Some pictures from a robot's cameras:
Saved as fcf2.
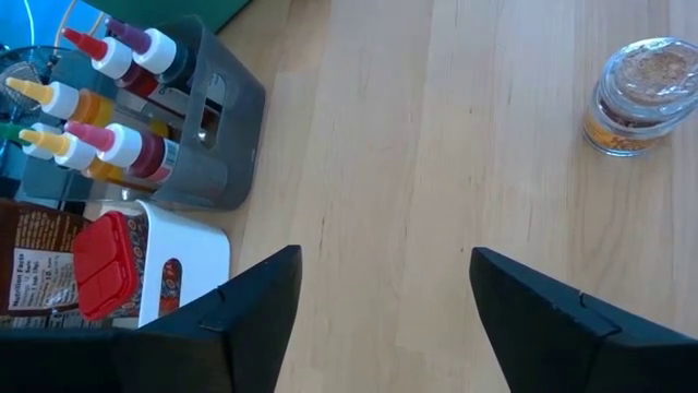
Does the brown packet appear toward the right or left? left
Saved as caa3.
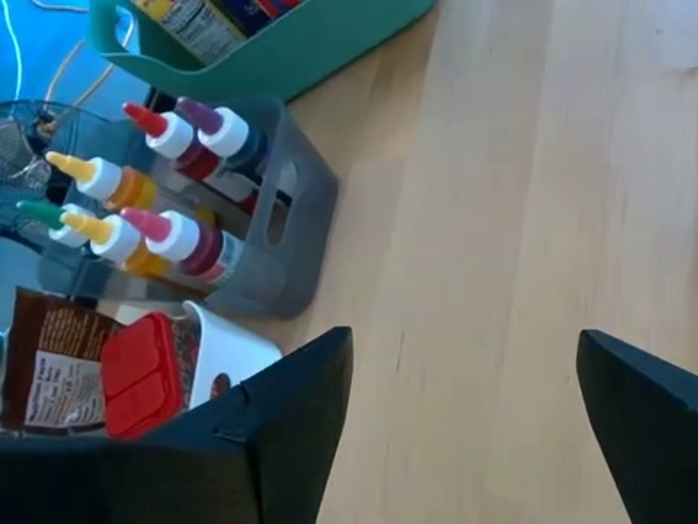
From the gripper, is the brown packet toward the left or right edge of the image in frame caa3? left
